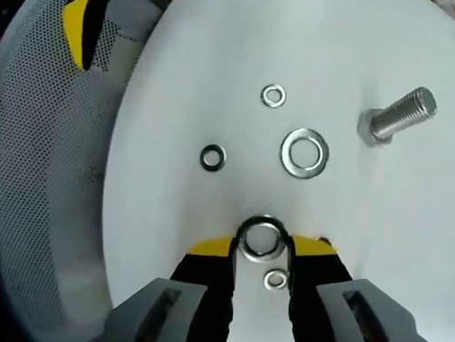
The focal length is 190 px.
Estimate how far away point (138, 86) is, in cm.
15.0
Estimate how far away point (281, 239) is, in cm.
12.5
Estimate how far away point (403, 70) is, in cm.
14.9
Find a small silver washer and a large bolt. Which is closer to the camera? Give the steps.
Small silver washer: at (268, 102), depth ≈ 14.4 cm
Large bolt: at (397, 113), depth ≈ 9.2 cm
Comparison: 9.2 < 14.4
Closer to the camera: large bolt
